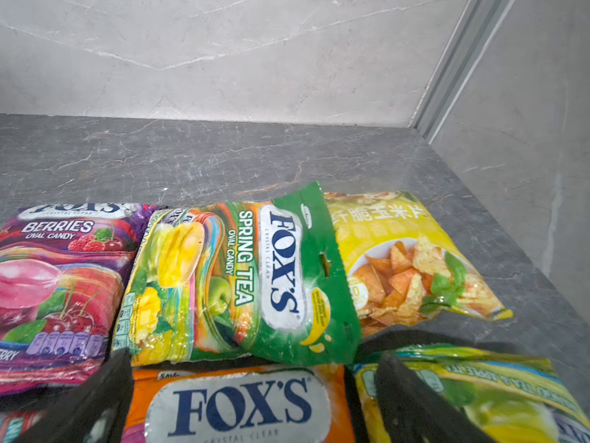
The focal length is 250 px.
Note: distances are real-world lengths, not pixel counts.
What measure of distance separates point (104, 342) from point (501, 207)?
0.46m

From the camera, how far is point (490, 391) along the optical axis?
15.8 centimetres

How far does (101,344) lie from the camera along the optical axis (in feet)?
0.45

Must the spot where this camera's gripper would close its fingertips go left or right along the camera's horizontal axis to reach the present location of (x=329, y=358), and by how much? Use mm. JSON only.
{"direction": "right", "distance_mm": 35}

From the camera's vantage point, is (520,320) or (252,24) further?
(252,24)

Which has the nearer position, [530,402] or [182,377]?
[182,377]

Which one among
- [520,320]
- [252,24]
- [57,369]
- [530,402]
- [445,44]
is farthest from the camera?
[445,44]

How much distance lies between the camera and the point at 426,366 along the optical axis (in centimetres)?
16.4

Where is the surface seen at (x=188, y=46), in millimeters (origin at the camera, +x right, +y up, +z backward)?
(-156, 238, -339)

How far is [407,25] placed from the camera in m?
0.38

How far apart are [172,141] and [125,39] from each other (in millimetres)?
153

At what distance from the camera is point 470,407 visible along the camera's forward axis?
5.87 inches

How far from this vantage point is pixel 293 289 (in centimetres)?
17.2

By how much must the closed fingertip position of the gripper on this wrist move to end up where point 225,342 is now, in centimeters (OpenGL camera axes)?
(-2.7, -2.0, -5.6)

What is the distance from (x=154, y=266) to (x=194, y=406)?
0.280 ft

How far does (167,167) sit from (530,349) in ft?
1.23

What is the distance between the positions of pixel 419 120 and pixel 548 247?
9.78 inches

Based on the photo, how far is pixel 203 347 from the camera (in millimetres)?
145

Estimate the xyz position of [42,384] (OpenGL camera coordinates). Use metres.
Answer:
(-0.144, -0.087, -0.120)

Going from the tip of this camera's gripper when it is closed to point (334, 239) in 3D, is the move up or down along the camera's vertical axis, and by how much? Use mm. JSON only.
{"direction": "up", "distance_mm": 37}

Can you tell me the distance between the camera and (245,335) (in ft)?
0.48

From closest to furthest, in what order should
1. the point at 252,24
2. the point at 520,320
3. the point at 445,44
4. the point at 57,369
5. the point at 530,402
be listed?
the point at 57,369 < the point at 530,402 < the point at 520,320 < the point at 252,24 < the point at 445,44

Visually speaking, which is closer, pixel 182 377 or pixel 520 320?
pixel 182 377

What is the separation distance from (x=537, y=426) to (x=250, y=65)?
0.43m

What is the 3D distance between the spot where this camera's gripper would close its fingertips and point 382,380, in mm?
47

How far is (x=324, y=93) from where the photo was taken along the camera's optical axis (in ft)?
1.38

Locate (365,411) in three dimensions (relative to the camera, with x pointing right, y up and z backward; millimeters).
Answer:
(38, -102, -150)
